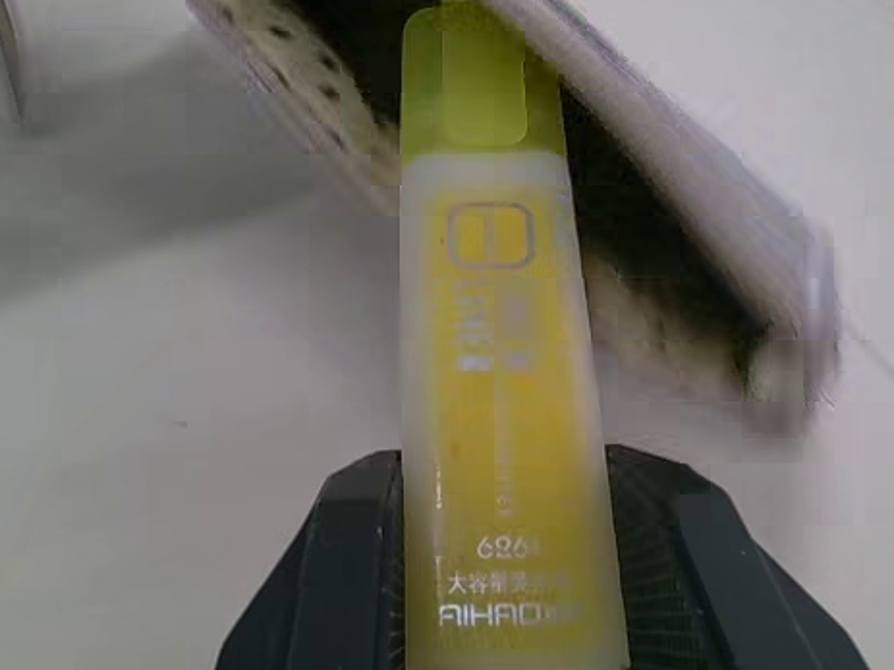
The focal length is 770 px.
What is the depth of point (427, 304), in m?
0.10
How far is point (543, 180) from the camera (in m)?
0.10
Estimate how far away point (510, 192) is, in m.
0.10
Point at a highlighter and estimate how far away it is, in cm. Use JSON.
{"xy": [516, 624], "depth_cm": 7.8}
